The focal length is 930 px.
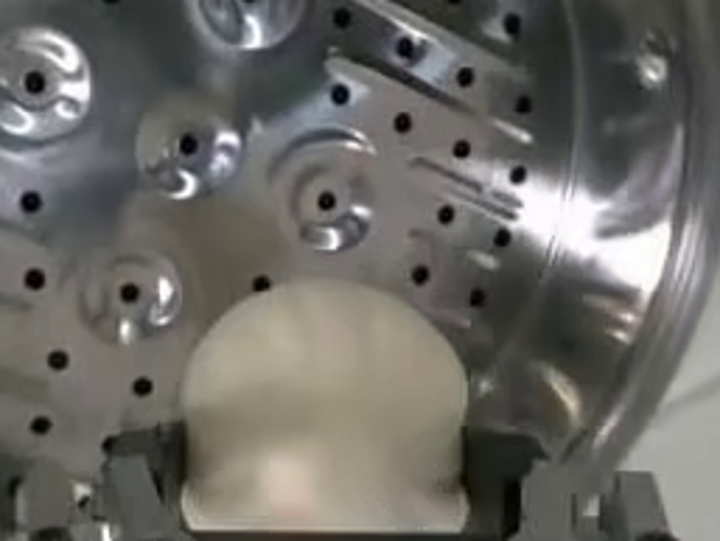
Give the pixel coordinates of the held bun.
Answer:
(315,410)

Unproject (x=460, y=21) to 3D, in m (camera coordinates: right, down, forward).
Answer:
(0.033, -0.083, 0.309)

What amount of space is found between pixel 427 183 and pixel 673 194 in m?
0.08

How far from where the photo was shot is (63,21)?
268 mm

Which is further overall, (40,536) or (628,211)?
(628,211)

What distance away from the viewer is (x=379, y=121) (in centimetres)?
30.8

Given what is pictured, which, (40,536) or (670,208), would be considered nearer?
(40,536)

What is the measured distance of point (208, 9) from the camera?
282 millimetres

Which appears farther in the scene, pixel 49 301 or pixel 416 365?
pixel 49 301

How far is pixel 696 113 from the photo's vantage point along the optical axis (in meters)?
0.28

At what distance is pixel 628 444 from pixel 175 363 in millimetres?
144

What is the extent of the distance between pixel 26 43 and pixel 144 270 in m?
0.08

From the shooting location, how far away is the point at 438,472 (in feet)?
0.78

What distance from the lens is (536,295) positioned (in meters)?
0.34

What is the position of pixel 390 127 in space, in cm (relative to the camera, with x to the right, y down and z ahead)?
(1.0, -4.8, 31.0)

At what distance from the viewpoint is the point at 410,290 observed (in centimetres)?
32.8

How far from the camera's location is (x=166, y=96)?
28.4cm

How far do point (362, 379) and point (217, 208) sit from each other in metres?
0.09

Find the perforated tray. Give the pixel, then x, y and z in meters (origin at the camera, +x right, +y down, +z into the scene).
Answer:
(133, 130), at (-0.071, -0.044, 0.284)
